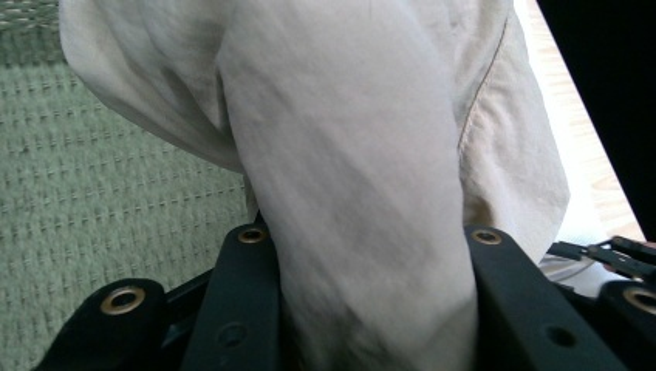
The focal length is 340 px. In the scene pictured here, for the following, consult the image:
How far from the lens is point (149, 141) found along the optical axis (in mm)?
317

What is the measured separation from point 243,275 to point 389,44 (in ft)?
0.175

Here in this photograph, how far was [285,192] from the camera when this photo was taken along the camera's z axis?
0.066m

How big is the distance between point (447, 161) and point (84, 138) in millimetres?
341

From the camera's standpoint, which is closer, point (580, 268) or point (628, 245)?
point (628, 245)

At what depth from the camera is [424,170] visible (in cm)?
6.3

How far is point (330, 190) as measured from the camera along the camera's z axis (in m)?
0.063

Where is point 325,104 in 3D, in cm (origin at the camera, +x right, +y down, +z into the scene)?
(0.0, -1.5, 6.1)

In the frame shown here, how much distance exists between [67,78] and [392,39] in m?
0.361

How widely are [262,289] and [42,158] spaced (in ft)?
1.072

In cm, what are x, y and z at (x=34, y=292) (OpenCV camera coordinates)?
(-23.1, 8.5, 26.3)

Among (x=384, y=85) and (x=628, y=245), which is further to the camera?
(x=628, y=245)

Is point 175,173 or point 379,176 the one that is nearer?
point 379,176

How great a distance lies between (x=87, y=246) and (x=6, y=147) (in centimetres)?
10.8

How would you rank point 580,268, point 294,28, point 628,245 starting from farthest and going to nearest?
1. point 580,268
2. point 628,245
3. point 294,28

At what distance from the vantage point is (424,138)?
0.064 metres

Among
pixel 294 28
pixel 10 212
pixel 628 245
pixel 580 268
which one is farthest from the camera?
pixel 580 268

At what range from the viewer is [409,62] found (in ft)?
0.209

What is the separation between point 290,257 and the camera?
0.067 metres

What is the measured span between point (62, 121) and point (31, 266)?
12.7 centimetres

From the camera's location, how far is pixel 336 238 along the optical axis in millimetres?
63

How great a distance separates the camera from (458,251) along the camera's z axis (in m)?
0.065

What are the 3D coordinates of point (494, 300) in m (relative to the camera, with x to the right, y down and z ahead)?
(0.029, 0.020, 0.059)
